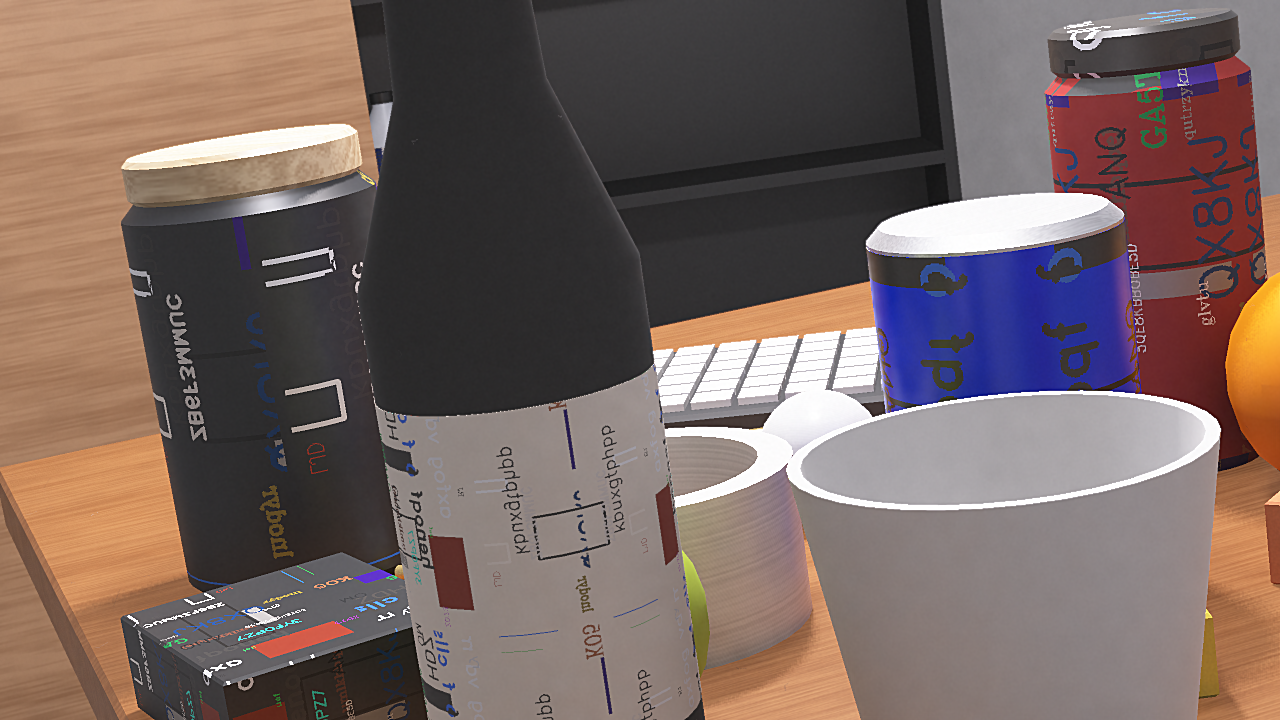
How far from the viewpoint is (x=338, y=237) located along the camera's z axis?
693 mm

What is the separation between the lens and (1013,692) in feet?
1.387

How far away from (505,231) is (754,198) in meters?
2.340

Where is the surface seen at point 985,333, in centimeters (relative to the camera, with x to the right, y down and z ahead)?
(9.5, -0.7, 58.2)

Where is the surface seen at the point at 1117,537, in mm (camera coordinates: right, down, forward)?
(93, 35, 413)

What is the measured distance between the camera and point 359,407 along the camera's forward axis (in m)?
0.703

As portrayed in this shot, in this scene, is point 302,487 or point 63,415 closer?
point 302,487

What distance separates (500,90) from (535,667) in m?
0.117

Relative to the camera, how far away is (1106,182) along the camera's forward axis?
2.273 ft

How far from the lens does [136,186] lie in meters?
0.693

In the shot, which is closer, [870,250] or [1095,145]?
[870,250]

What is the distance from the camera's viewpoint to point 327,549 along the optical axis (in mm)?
702

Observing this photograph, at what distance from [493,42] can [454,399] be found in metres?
0.072

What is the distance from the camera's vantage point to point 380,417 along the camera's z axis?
1.446 ft

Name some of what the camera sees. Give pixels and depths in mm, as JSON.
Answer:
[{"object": "jar", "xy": [261, 348], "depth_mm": 686}]

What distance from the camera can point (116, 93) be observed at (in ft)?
5.668

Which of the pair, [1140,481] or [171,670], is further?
[171,670]

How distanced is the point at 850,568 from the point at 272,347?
30.5cm
